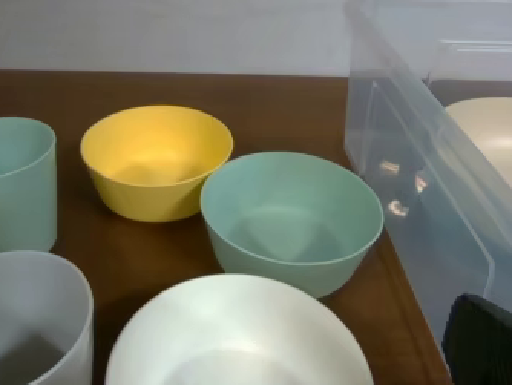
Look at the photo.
Operator: Toward which side of the frame must the yellow bowl at (157, 146) be moved to get to the white bowl at (235, 353)? Say left or right.
Robot: right
Operator: If the yellow bowl at (157, 146) stays put, does the white bowl at (235, 353) need a nudge closer to the camera or farther from the camera to meet it?
Robot: farther
Operator: For the yellow bowl at (157, 146) to reach the white bowl at (235, 353), which vertical direction in the image does it need to move?
Robot: down
